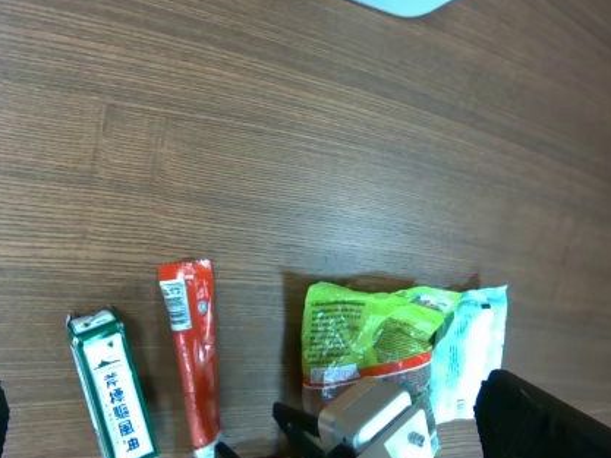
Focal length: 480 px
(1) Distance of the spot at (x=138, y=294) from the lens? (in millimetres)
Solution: 292 millimetres
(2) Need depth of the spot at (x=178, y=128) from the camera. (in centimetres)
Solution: 29 centimetres
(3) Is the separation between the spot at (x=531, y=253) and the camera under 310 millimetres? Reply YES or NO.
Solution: NO
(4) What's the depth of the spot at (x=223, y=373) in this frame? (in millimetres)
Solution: 333 millimetres
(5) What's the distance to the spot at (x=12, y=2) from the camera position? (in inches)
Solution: 9 inches
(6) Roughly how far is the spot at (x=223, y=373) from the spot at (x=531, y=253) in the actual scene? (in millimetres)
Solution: 336 millimetres
